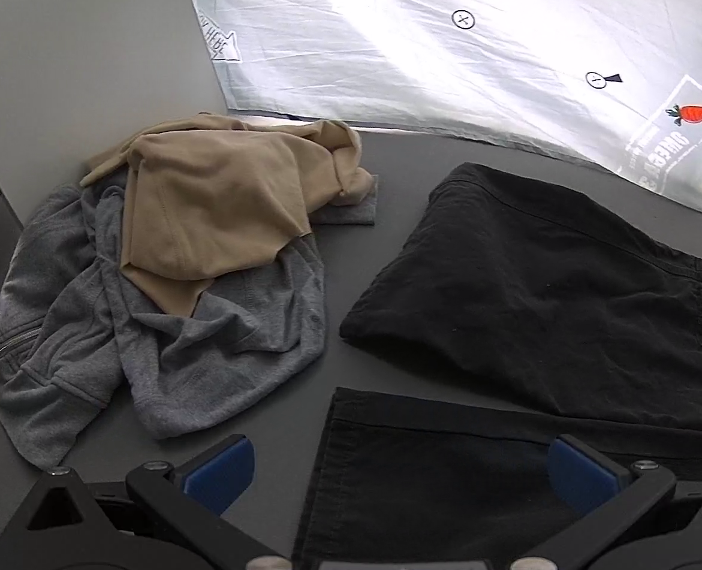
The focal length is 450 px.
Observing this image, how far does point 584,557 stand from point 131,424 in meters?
0.362

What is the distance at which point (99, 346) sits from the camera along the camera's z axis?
1.156ft

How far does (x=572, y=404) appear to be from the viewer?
1.063 ft

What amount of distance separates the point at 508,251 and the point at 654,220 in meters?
0.284

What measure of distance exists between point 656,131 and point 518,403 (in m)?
0.461

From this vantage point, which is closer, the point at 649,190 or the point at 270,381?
the point at 270,381

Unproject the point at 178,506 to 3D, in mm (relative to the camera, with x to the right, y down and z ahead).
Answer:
(-35, 42, 76)

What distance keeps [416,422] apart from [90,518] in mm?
284

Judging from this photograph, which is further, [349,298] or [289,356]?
[349,298]

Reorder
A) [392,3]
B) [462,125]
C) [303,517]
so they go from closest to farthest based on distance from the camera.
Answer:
[303,517] < [392,3] < [462,125]

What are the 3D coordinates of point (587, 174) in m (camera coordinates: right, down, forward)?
(0.345, -0.175, 0.588)

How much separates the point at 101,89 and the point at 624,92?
2.216 ft

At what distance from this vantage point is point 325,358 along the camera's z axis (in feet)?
1.237

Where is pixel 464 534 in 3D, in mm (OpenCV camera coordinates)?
(73, 167, 260)

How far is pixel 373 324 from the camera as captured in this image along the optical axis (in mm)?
367

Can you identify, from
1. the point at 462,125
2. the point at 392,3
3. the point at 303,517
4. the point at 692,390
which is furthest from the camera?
the point at 462,125

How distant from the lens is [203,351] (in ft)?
1.160

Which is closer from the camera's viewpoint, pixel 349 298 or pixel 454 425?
pixel 454 425

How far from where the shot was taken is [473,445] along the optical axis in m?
0.308

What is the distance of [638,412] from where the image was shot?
0.309 metres

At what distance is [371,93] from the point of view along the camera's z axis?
647mm

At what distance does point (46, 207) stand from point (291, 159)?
27.9cm

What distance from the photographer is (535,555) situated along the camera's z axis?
0.057m
